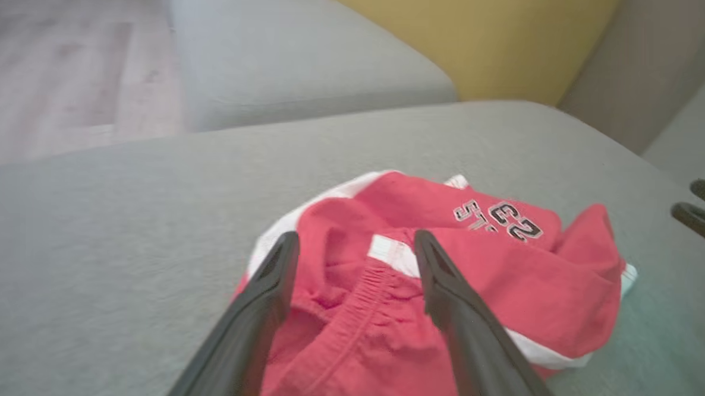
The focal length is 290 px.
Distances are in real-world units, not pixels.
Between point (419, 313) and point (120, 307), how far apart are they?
7.19 inches

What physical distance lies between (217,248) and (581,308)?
0.780ft

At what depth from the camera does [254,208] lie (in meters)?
0.245

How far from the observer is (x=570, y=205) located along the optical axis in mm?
304

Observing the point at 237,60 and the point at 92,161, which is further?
the point at 237,60

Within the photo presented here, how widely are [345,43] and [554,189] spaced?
0.531 metres

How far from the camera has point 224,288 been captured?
0.190m

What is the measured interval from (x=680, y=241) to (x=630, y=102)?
1.858 ft

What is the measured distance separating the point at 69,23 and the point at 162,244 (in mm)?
2326

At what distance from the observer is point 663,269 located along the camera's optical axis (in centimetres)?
26.2

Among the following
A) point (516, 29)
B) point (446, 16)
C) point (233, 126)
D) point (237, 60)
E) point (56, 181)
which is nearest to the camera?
point (56, 181)

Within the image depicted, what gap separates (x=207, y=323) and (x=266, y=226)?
82mm

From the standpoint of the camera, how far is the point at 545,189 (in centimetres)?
31.8

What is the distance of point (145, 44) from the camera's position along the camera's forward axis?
1.505m

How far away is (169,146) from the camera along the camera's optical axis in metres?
0.310

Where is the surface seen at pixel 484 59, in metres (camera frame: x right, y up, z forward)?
(0.300, 0.314, 0.666)

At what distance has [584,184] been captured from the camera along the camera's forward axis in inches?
13.44

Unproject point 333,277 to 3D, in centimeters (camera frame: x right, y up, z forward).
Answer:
(-1.3, -5.3, 19.0)

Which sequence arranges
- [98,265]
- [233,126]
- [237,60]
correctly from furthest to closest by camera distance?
1. [237,60]
2. [233,126]
3. [98,265]

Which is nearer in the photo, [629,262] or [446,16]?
[629,262]

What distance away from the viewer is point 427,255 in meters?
0.091

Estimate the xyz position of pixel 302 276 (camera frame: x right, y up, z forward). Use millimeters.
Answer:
(-30, -47, 173)

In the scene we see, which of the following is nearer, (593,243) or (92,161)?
(593,243)
